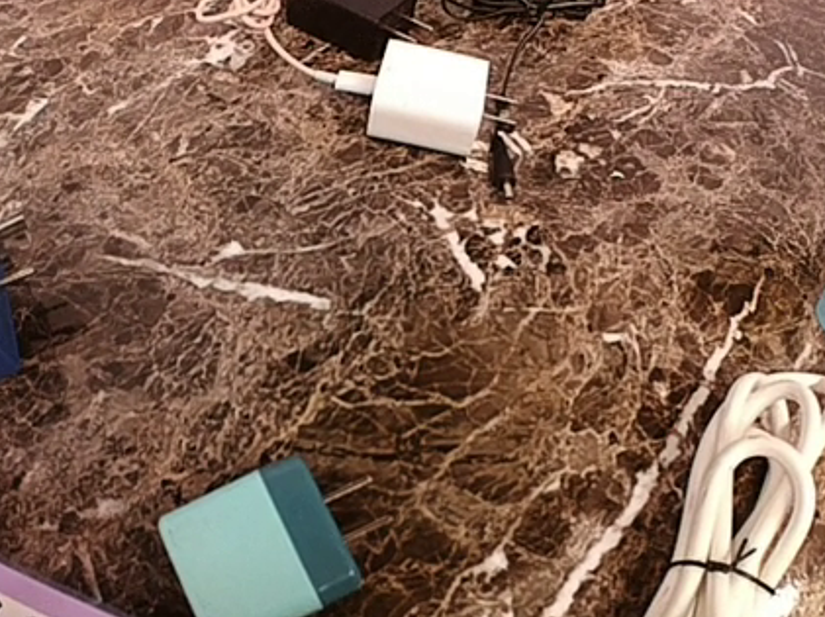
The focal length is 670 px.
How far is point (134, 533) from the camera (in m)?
0.192
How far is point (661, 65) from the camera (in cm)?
30.4
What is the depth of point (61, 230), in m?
0.226
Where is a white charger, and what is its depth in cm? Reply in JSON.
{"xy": [426, 91], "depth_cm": 23.6}
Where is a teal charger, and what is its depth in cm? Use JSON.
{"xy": [257, 549], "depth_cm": 16.9}
